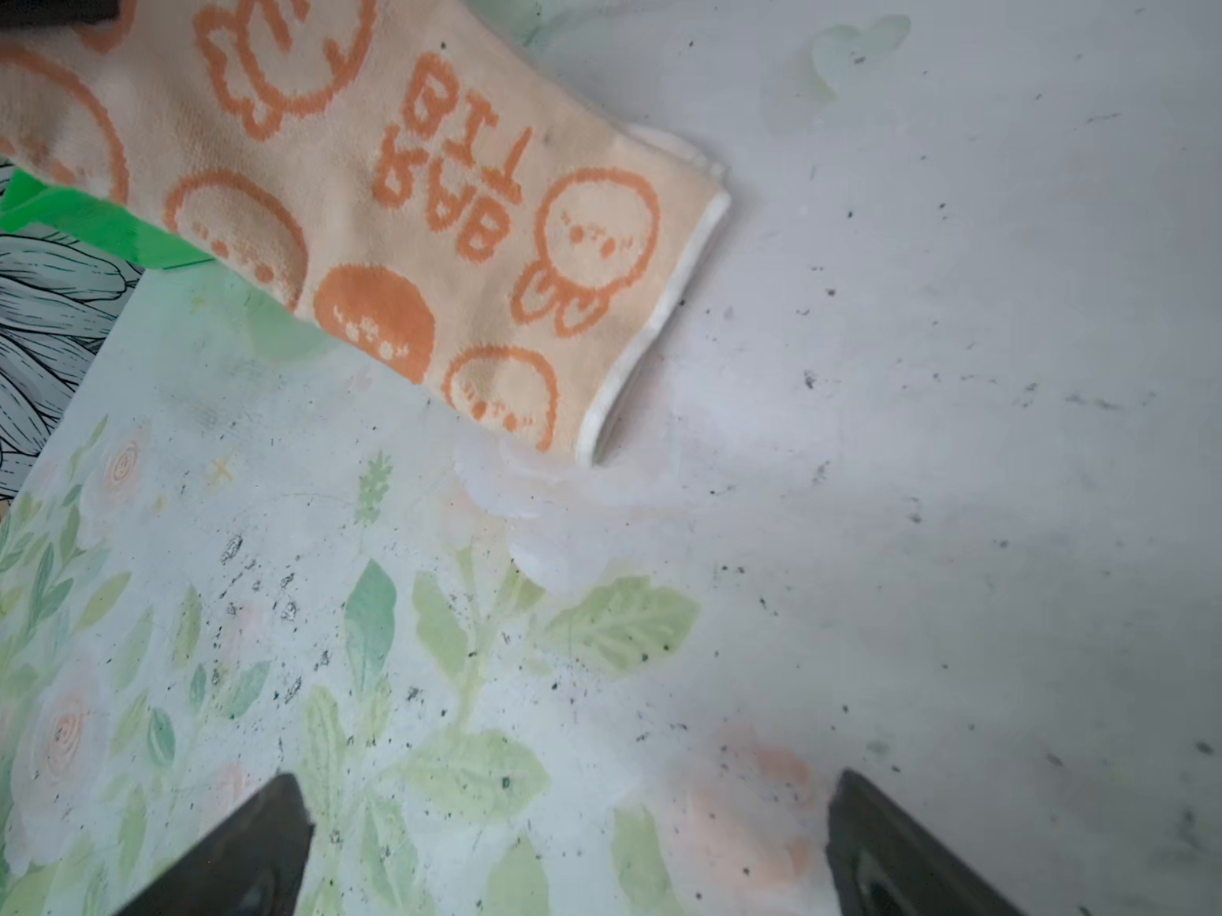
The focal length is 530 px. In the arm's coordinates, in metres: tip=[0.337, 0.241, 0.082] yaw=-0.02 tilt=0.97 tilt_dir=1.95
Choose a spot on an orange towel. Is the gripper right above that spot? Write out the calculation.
Orange towel: at (346, 143)
Going straight down, the gripper lands at: (680, 776)
Offset right in the picture ≈ -0.078 m
Offset up in the picture ≈ 0.191 m
Picture right, in the arm's axes = (cos(yaw), sin(yaw)) = (cos(-0.02), sin(-0.02)) = (1.000, -0.020)
Picture up, in the arm's axes = (-sin(yaw), cos(yaw)) = (0.020, 1.000)
Move = offset right * picture right + offset up * picture up = -0.078 * (1.000, -0.020) + 0.191 * (0.020, 1.000) = (-0.074, 0.193) m
New position = tip + move = (0.337, 0.241) + (-0.074, 0.193) = (0.263, 0.434) m
Length of the move = sqrt((-0.074)^2 + 0.193^2) = 0.207 m
Lined up (within 0.02 m)? 0.207 >= 0.02, so no
